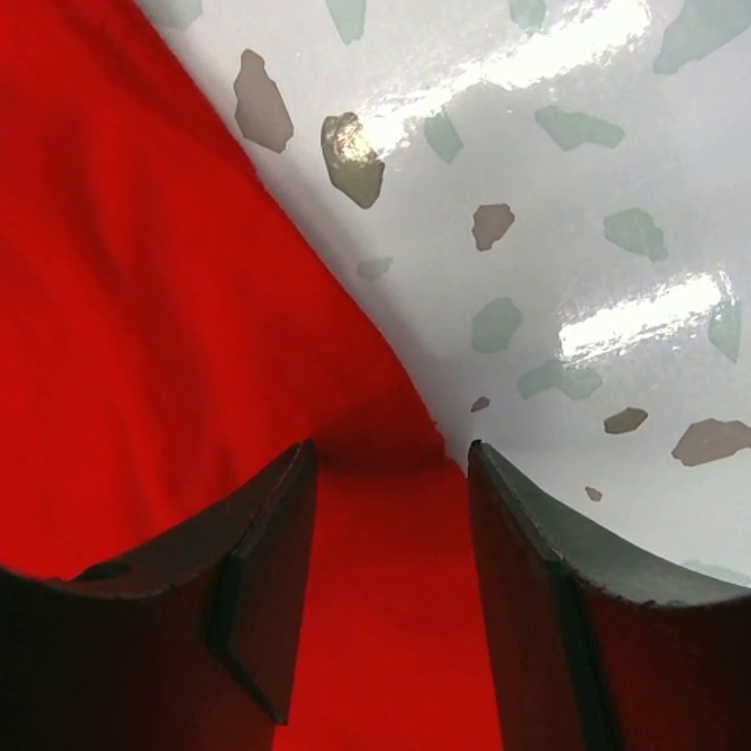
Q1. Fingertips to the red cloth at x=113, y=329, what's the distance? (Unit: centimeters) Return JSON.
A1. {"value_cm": 7.6}

